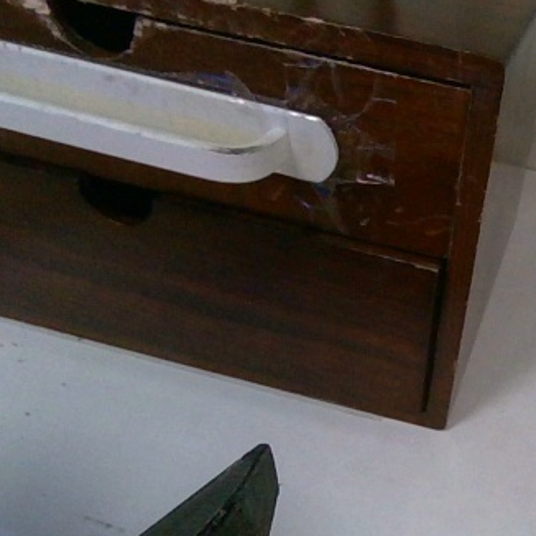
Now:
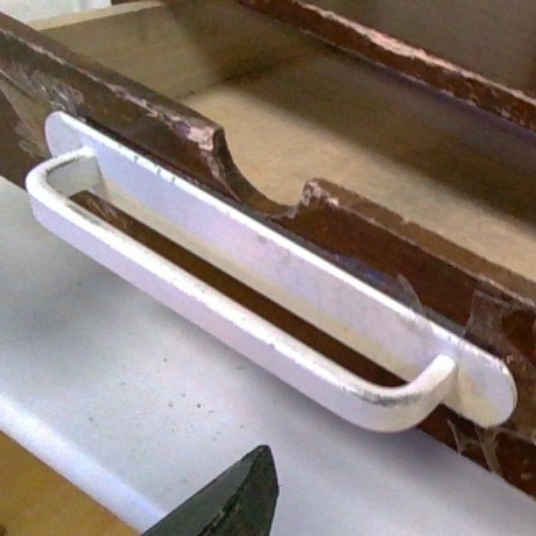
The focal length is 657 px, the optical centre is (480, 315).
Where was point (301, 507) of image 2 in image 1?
[105, 472]
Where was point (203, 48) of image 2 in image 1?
out of view
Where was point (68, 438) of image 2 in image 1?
out of view
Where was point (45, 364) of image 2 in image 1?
out of view
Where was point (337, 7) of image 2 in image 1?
out of view
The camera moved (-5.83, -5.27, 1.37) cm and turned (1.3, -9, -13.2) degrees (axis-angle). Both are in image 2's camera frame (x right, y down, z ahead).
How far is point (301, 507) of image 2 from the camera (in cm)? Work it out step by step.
In image 1: (105, 472)
Lens distortion: small
With the camera's turn undone = (105, 472) rotated by (-1.3, 9, 13.2) degrees = (205, 403)
Disparity in y = 403 − 507 = -104 px
Pixels from centre = 403 − 315 = 88 px
Depth = (focal length × move down − pixels from centre × move ahead) ÷ disparity = (657 × (-5.27) − 88 × 1.37) ÷ (-104) = (-3462.39 − 120.56) ÷ (-104) = -3582.95 ÷ (-104) = 34.5 cm
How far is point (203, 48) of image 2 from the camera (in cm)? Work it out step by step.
In image 1: out of view, so can't triangulate
Depth ≈ 37.2 cm
